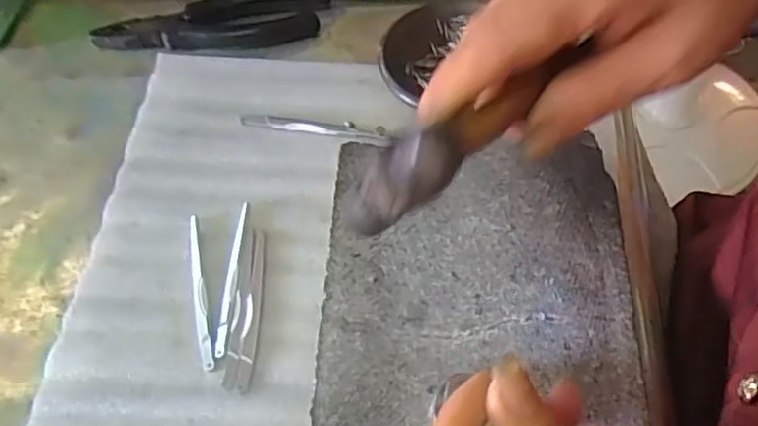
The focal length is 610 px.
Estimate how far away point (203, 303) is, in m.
0.35
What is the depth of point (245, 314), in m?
0.35
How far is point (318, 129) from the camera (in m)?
0.41
